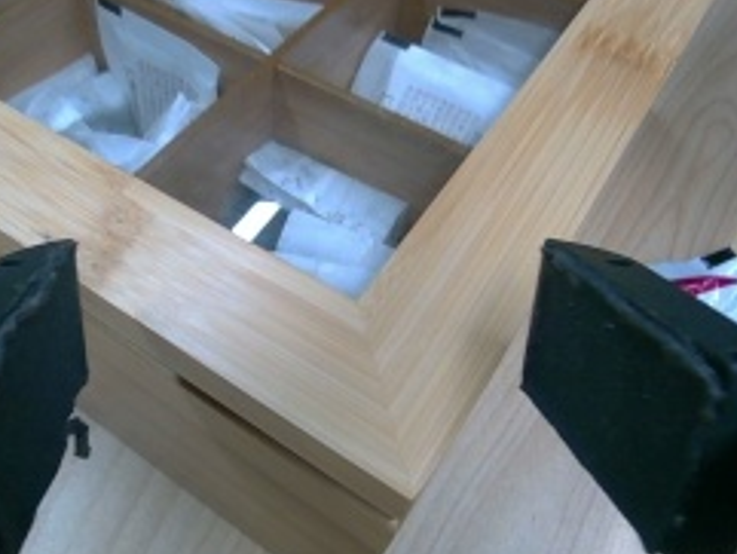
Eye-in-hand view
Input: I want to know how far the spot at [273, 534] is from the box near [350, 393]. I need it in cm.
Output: Approximately 6.7cm.
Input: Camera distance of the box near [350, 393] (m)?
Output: Roughly 0.102m.
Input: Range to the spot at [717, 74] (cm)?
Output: Around 30.8cm.
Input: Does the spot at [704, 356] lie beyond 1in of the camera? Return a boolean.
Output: true
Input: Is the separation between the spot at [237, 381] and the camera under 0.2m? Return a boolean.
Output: true
